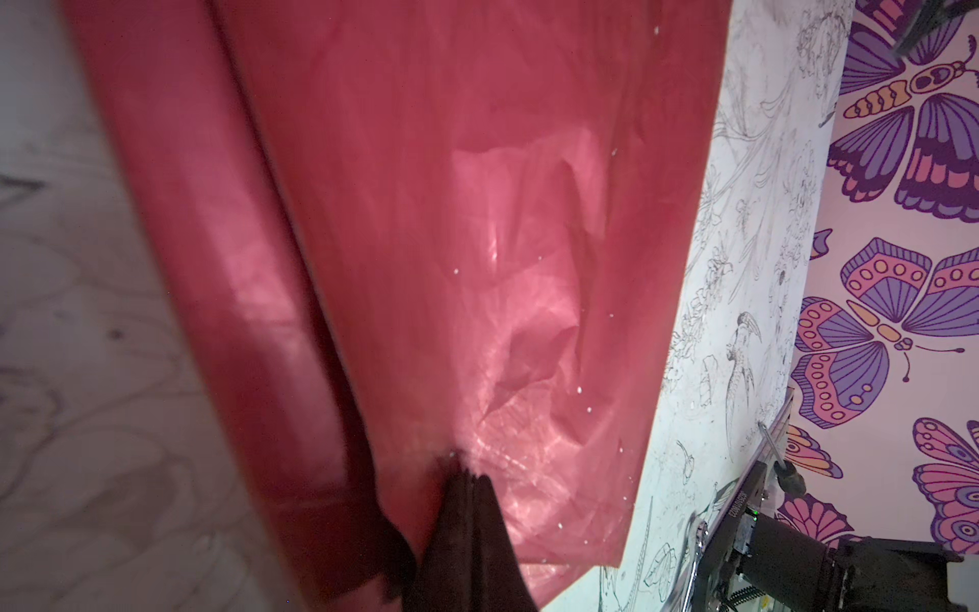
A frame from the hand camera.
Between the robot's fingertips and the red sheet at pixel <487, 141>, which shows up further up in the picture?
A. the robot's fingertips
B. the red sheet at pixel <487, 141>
B. the red sheet at pixel <487, 141>

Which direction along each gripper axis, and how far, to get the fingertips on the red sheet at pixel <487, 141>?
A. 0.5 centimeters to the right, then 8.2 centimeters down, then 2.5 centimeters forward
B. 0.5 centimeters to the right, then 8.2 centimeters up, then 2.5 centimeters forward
B. 0.5 centimeters to the right, then 8.2 centimeters up, then 2.5 centimeters forward

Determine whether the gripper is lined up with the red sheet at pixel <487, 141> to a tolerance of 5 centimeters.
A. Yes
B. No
B. No

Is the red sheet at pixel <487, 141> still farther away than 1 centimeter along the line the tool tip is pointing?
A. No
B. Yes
B. Yes

